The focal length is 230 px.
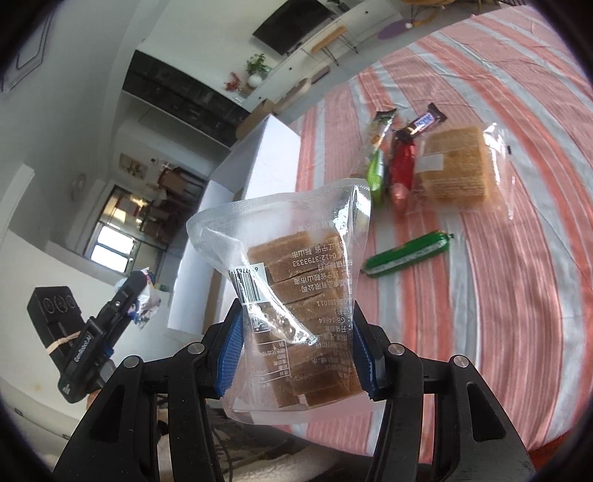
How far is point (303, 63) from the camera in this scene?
6.710 feet

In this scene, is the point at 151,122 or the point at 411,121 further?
the point at 151,122

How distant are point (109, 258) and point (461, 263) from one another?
5.131 meters

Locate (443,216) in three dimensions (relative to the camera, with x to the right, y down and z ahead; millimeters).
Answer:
(153, -30, 197)

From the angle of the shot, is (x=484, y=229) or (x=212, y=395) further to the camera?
(x=484, y=229)

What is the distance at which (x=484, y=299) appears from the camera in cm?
13.9

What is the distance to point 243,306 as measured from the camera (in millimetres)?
99

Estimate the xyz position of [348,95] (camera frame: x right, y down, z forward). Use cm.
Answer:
(12.5, -34.1, 42.9)

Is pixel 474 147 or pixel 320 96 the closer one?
pixel 474 147

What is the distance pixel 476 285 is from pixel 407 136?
165 millimetres

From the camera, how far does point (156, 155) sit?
11.546 ft

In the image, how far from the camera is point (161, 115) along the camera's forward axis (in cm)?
311.6

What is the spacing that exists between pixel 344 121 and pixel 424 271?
34.1 cm

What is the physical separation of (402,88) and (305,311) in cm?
42.0

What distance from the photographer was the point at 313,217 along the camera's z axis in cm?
10.7

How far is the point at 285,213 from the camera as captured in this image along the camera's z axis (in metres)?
0.110

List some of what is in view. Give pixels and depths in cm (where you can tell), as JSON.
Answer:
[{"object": "green packet", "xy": [376, 174], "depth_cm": 22.5}, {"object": "red packet", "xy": [402, 167], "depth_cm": 22.1}, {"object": "green sausage stick", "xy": [408, 254], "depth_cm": 19.6}, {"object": "wrapped cake", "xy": [456, 167], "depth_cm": 15.7}, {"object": "chocolate bar", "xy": [426, 121], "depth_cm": 20.8}, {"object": "striped tablecloth", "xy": [500, 297]}]

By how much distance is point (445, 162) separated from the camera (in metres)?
0.166
